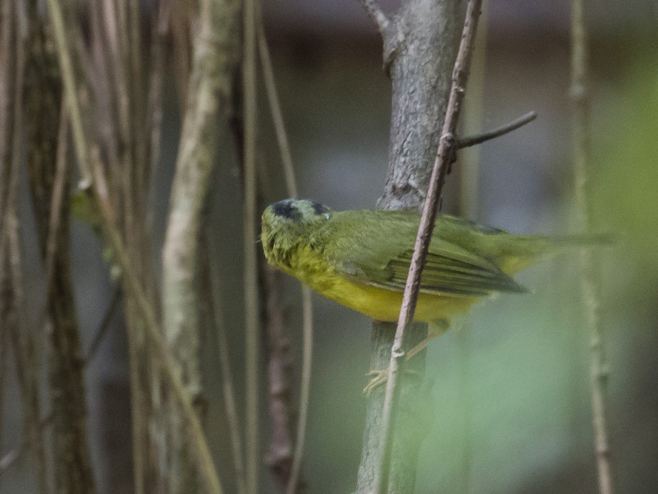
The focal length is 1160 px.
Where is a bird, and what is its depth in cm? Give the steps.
Position in the image: (386, 254)
Opposite edges: (263, 249), (610, 241)
Apparent span = √((610 − 263)² + (249 − 241)²) = 347 px
Real span ≈ 10.2 cm
Depth = focal length × real span / apparent span = 1160 × 10.2 / 347 = 34.1 cm
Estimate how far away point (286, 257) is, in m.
0.34
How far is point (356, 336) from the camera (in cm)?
43.0
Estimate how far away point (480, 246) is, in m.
0.34
